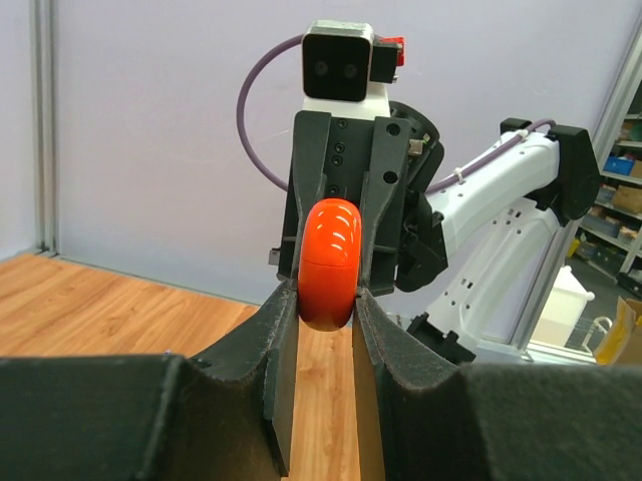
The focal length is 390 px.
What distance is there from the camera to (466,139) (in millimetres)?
718

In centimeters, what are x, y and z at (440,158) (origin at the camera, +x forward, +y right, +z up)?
(35.1, 10.2, 7.7)

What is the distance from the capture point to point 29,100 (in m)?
0.731

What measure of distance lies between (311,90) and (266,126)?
52.4 centimetres

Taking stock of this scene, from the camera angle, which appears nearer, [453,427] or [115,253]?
[453,427]

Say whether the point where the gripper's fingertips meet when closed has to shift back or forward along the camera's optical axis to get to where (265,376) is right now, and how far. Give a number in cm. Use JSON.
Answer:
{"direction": "back", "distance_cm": 7.8}

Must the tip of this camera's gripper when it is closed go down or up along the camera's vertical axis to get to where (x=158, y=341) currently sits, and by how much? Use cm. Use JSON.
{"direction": "down", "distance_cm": 12.9}

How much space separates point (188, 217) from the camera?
0.814 m

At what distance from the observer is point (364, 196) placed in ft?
0.653

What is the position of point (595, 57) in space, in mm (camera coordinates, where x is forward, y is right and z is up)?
(658, 456, 317)

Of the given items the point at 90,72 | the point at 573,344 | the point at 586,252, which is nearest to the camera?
the point at 90,72

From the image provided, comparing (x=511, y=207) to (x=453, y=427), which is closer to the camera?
(x=453, y=427)

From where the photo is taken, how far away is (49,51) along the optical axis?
0.721 m

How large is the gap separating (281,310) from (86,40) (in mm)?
848

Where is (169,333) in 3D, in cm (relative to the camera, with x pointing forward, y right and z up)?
(61.8, -25.0, -14.1)

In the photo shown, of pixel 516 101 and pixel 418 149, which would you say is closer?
pixel 418 149

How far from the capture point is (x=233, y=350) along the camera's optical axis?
8.2 centimetres

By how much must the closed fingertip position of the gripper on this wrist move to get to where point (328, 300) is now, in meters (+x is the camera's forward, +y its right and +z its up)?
(-0.025, 0.001, 0.001)

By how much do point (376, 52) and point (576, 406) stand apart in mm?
239

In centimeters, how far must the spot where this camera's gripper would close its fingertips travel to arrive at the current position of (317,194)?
6.8

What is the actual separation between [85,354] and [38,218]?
444mm

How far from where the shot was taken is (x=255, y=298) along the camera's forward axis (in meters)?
0.859

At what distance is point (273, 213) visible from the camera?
2.615 ft

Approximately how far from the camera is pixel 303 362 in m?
0.618

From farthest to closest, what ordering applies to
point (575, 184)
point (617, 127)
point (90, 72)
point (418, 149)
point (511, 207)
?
1. point (90, 72)
2. point (617, 127)
3. point (511, 207)
4. point (575, 184)
5. point (418, 149)

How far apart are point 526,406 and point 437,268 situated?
0.333 meters

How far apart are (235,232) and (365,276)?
682mm
